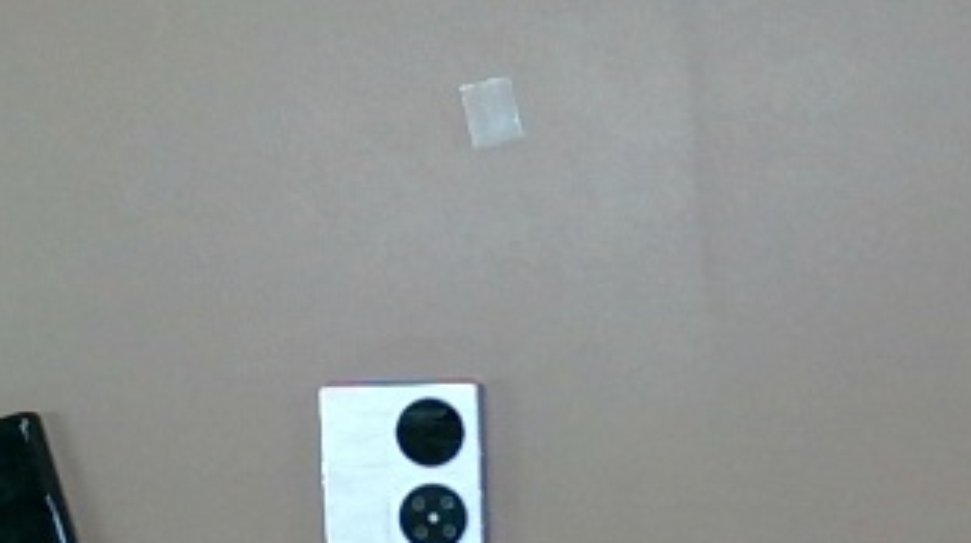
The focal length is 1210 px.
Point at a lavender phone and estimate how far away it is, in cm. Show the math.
Position in the image: (404, 472)
Endpoints: (323, 477), (485, 470)
Apparent span = sqrt((485 - 323)^2 + (477 - 470)^2) = 162 px
Real span: about 7.7 cm
Depth = focal length * real span / apparent span = 1210 * 7.7 / 162 = 57.5 cm
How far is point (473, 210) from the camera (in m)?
0.565
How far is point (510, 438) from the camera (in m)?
0.572
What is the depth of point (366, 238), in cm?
56.7
